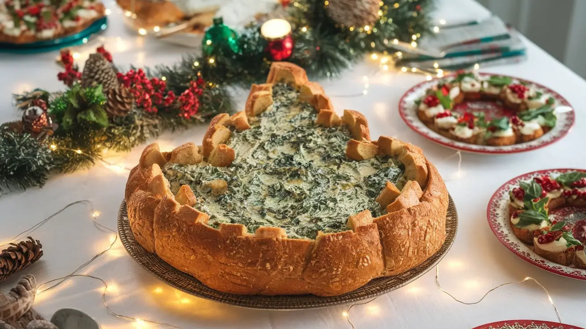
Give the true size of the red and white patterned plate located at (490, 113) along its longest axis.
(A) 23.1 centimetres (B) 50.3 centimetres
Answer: (A)
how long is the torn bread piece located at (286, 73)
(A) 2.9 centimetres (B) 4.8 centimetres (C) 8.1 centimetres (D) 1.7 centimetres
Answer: (B)
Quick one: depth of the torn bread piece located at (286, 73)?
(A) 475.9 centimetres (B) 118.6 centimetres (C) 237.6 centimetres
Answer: (B)
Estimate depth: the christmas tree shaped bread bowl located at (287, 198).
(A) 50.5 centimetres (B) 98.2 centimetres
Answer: (B)
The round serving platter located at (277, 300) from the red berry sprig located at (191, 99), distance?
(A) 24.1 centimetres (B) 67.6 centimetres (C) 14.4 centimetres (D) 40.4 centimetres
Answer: (D)
